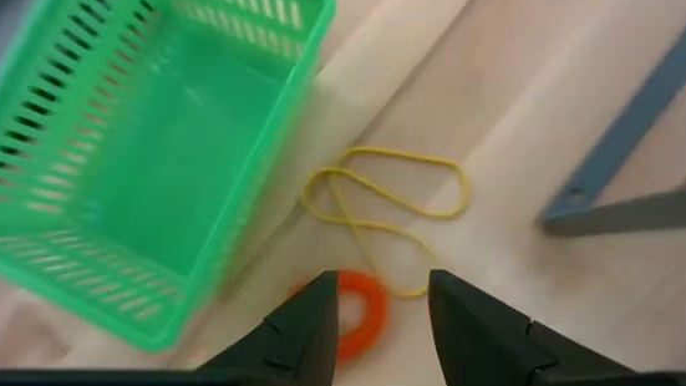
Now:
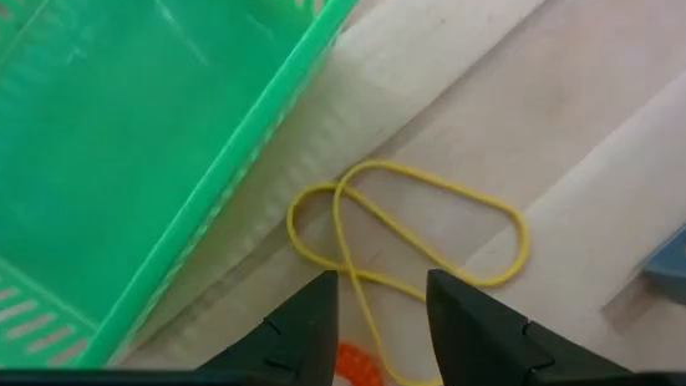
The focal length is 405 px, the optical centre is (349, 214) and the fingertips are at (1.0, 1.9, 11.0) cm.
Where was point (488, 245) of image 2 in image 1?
[441, 191]
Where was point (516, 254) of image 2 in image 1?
[460, 194]
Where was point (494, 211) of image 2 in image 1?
[442, 166]
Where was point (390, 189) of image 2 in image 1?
[369, 164]
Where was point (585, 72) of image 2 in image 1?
[490, 64]
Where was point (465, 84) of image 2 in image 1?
[408, 88]
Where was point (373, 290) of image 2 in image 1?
[368, 233]
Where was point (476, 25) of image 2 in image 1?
[408, 47]
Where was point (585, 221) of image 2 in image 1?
[506, 165]
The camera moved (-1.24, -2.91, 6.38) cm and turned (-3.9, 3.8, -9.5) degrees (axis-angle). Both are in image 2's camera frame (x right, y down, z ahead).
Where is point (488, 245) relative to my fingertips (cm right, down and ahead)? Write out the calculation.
Match in image 1: (441, 191)
Lens distortion: small
Corrected for the turn = (441, 191) rotated by (3.9, -3.8, 9.5) degrees = (418, 177)
Disparity in x = 418 − 488 = -70 px
Pixels from centre = 418 − 349 = 69 px
Depth = (focal length × move right − pixels from centre × move ahead) ÷ disparity = (405 × (-1.24) − 69 × 6.38) ÷ (-70) = (-502.2 − 440.22) ÷ (-70) = -942.42 ÷ (-70) = 13.5 cm
Right of the camera = (x − centre x) × depth ÷ focal length = (488 − 349) × 13.5 ÷ 405 = 4.6 cm
Down from the camera = (y − centre y) × depth ÷ focal length = (245 − 214) × 13.5 ÷ 405 = 1.0 cm
From the fingertips = (right, down, depth) − fingertips = (4.6, 1.0, 13.5) − (1.0, 1.9, 11.0) = (3.6, -0.9, 2.5) cm
If I closed now, would that point be between the fingertips? no
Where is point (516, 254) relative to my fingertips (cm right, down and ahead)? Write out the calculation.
Match in image 1: (460, 194)
Lens distortion: small
Corrected for the turn = (460, 194) rotated by (3.9, -3.8, 9.5) degrees = (436, 183)
Disparity in x = 436 − 516 = -80 px
Pixels from centre = 436 − 349 = 87 px
Depth = (focal length × move right − pixels from centre × move ahead) ÷ disparity = (405 × (-1.24) − 87 × 6.38) ÷ (-80) = (-502.2 − 555.06) ÷ (-80) = -1057.26 ÷ (-80) = 13.2 cm
Right of the camera = (x − centre x) × depth ÷ focal length = (516 − 349) × 13.2 ÷ 405 = 5.4 cm
Down from the camera = (y − centre y) × depth ÷ focal length = (254 − 214) × 13.2 ÷ 405 = 1.3 cm
From the fingertips = (right, down, depth) − fingertips = (5.4, 1.3, 13.2) − (1.0, 1.9, 11.0) = (4.4, -0.6, 2.2) cm
If I closed now, would that point be between the fingertips? no
